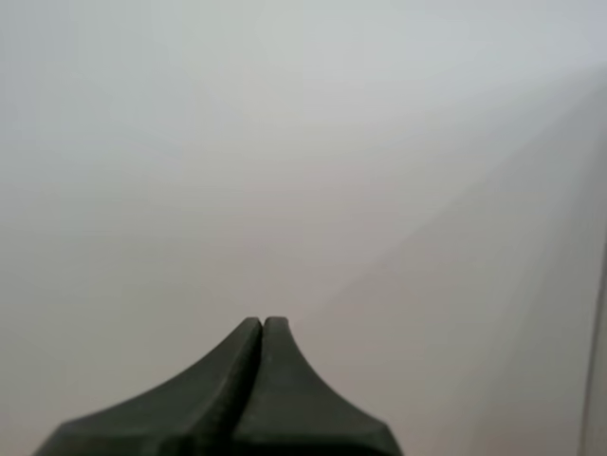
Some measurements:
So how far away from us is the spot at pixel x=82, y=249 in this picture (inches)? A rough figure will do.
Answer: 19 in
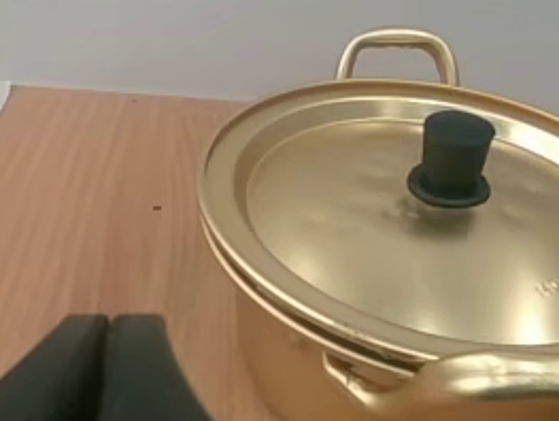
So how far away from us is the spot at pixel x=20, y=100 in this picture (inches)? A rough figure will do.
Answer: 19 in
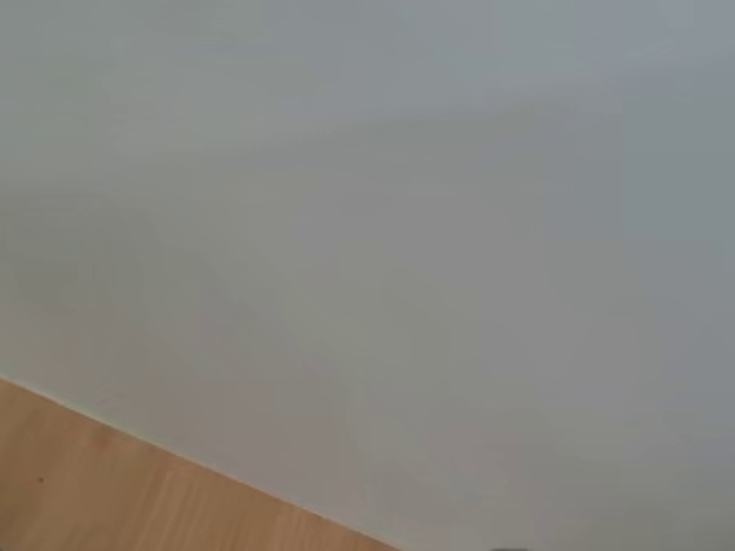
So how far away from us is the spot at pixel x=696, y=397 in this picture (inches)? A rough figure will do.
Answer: 17 in
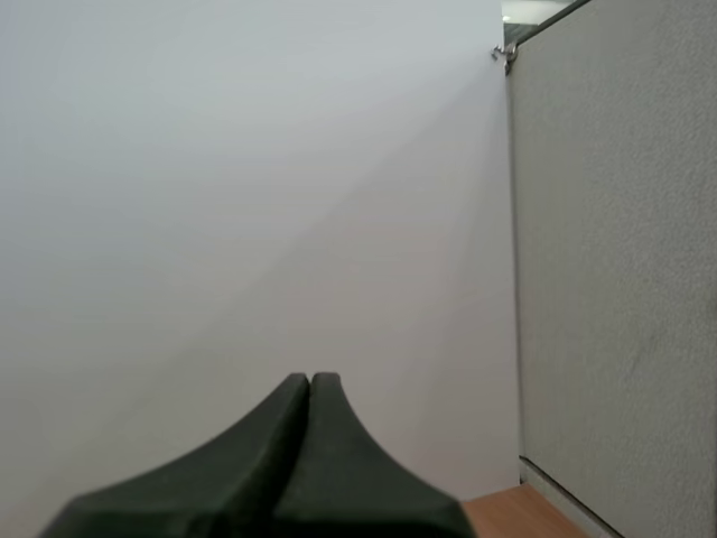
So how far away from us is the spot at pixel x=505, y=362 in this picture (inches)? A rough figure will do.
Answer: 24 in
